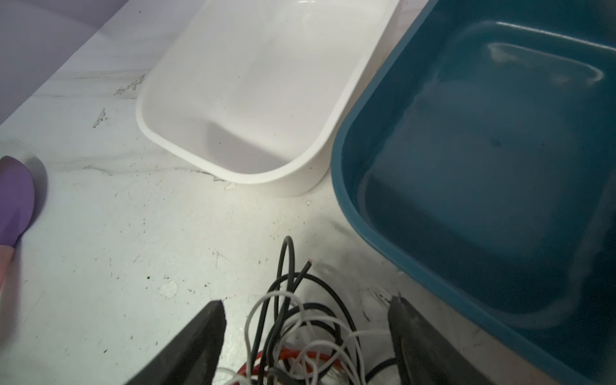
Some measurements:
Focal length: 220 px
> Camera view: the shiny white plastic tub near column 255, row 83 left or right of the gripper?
left
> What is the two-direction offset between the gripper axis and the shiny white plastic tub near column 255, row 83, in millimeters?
50 millimeters left, 75 millimeters up
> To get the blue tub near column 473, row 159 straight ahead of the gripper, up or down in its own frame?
up
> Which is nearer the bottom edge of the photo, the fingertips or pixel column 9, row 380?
pixel column 9, row 380
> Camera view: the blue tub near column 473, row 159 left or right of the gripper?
right
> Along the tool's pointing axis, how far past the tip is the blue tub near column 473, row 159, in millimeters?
approximately 89 millimeters
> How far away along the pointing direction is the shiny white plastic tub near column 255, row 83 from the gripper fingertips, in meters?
approximately 0.196 meters
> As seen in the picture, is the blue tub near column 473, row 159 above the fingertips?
yes
